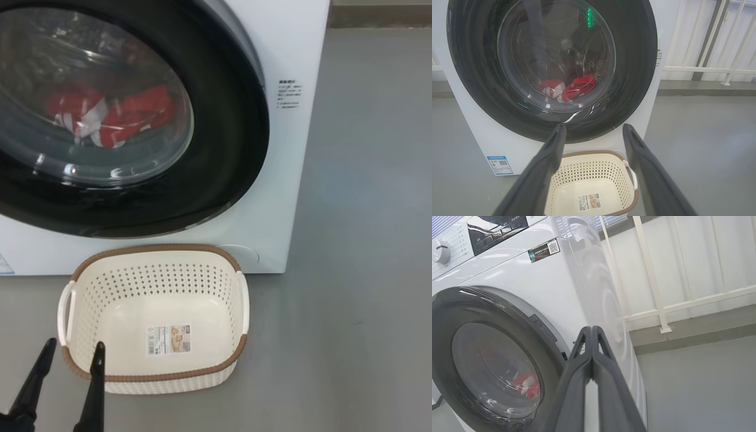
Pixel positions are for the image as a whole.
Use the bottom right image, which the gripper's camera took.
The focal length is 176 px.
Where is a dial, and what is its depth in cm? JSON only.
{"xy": [440, 252], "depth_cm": 36.5}
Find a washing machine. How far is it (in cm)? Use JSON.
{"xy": [529, 292], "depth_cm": 36.3}
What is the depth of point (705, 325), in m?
1.121
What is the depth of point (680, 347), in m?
1.112
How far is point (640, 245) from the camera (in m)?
1.141
